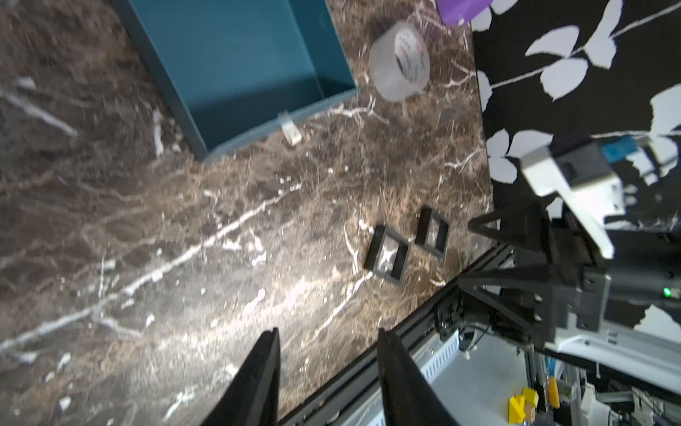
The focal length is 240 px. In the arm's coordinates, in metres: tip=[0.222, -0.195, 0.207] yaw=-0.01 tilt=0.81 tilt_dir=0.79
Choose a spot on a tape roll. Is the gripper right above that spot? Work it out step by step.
Tape roll: at (412, 58)
Spot straight below the gripper: (225, 270)
Gap right in the image ≈ 0.282 m
Gap up in the image ≈ 0.311 m
Image right, in the arm's axes = (cos(yaw), sin(yaw)) = (cos(-0.01), sin(-0.01)) = (1.000, -0.010)
Image up, in the arm's axes = (-sin(yaw), cos(yaw)) = (0.010, 1.000)
Move = gap right × image right + gap up × image up = 0.282 × (1.000, -0.010) + 0.311 × (0.010, 1.000) = (0.285, 0.308) m
New position = tip + move = (0.222, -0.195) + (0.285, 0.308) = (0.507, 0.113) m
Distance to move = √(0.285² + 0.308²) = 0.420 m
Lined up (within 0.02 m)? 0.420 ≥ 0.02, so no
